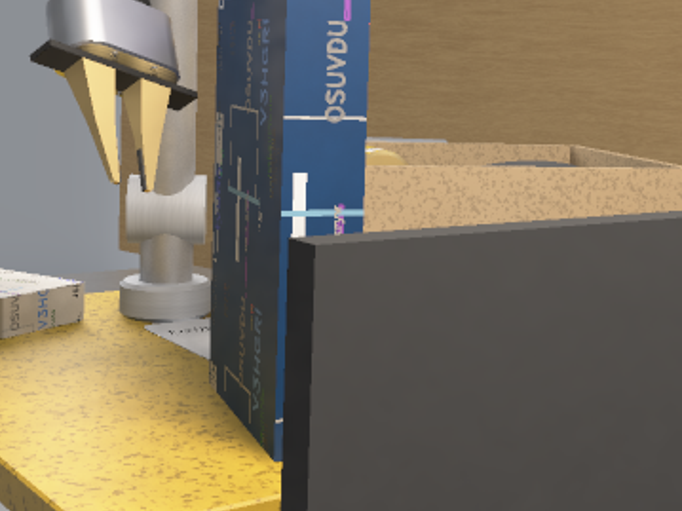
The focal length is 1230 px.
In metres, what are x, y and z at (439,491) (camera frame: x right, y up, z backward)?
(0.042, -0.098, -0.520)

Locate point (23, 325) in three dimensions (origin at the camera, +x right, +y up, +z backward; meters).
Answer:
(-0.287, -0.062, -1.167)

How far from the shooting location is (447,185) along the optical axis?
1.08 meters

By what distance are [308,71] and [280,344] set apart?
177 mm

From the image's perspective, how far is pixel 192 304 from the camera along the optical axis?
122.9 centimetres

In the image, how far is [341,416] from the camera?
48.7cm

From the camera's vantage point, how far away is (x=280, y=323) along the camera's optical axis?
0.81m

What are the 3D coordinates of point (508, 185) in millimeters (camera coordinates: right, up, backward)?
(149, 63, -1091)

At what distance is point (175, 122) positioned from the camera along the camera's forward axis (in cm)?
119.3

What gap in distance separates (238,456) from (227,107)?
26.3 cm

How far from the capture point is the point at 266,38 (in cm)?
81.9

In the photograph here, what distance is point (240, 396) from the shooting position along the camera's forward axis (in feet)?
2.97

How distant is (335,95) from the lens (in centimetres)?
79.1

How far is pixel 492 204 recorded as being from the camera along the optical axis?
109.1 cm
